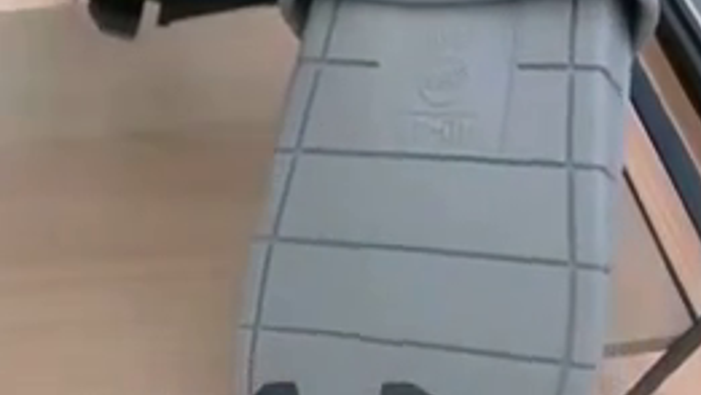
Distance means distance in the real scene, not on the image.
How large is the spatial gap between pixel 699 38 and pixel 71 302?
0.484 meters

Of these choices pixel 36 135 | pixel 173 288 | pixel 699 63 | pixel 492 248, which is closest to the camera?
pixel 492 248

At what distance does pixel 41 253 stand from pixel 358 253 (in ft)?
0.437

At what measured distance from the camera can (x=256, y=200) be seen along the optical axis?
0.330m

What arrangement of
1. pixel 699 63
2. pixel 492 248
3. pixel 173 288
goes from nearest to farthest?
pixel 492 248 < pixel 173 288 < pixel 699 63

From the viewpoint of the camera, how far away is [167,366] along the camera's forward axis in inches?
11.24

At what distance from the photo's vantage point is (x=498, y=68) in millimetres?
239

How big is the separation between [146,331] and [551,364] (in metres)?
0.138

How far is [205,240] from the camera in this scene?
31.7 centimetres

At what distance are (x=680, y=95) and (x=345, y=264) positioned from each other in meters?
0.434

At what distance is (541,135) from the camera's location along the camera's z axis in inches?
9.22

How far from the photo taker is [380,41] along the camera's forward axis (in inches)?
9.72

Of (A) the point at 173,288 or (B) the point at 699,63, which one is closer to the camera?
(A) the point at 173,288

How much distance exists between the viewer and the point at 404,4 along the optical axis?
9.77 inches

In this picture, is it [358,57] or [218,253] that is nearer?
[358,57]

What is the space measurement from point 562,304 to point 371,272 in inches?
1.96

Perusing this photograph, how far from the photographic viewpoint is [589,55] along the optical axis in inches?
9.31

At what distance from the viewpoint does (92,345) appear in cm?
28.8

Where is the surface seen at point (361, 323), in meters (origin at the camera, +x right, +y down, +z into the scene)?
(0.002, 0.034, 0.235)

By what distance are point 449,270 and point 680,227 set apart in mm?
140

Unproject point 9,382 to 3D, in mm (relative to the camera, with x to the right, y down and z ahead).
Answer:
(-113, 61, 277)

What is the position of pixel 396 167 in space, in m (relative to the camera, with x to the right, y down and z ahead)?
(0.012, -0.008, 0.240)

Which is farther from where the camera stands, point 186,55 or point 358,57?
point 186,55
